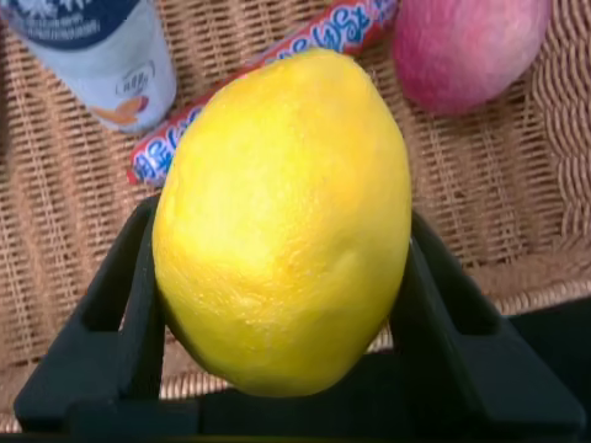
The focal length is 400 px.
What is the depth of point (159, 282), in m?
0.10
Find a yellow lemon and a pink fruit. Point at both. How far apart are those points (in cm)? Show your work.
Yellow lemon: pixel (281, 222), depth ≈ 7.8 cm
Pink fruit: pixel (467, 49), depth ≈ 17.7 cm
Offset across the image ≈ 12.1 cm
Depth offset = 17.7 - 7.8 = 9.9 cm
Total distance = √(offset across the image² + depth offset²) = √(12.1² + 9.9²) = 15.6 cm
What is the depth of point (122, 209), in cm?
23.1
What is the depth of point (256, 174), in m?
0.08
